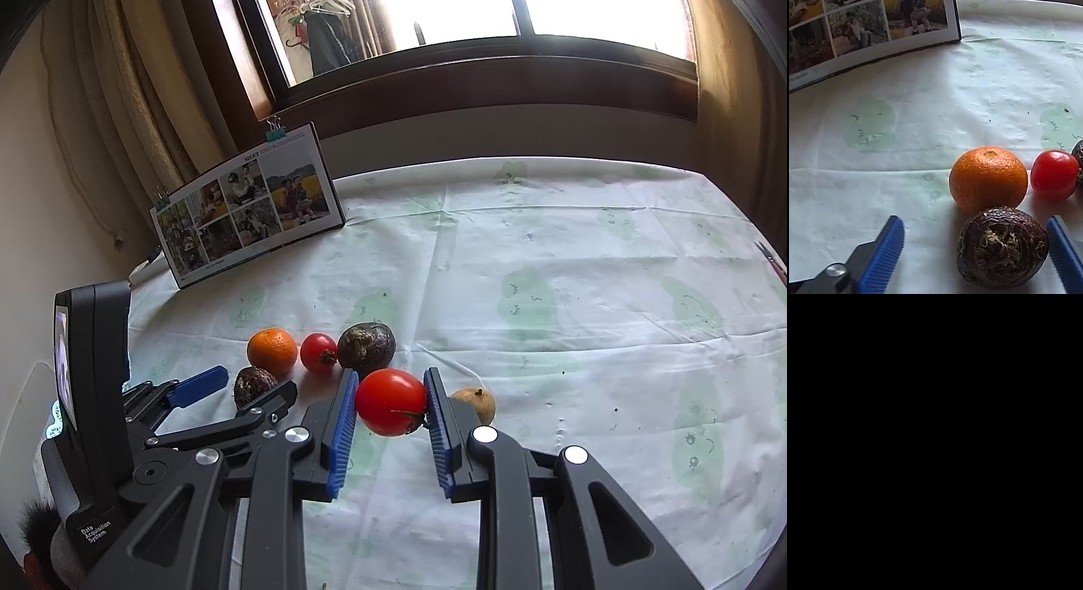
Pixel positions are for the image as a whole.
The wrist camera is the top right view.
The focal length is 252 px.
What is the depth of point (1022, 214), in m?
0.11
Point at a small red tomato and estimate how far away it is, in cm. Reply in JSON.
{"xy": [1054, 175], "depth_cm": 12.9}
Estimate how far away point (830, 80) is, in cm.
23.9
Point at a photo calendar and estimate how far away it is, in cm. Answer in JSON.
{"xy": [841, 14], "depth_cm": 21.5}
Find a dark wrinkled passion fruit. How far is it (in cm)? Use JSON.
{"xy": [1002, 247], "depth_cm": 9.5}
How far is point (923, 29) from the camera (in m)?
0.26
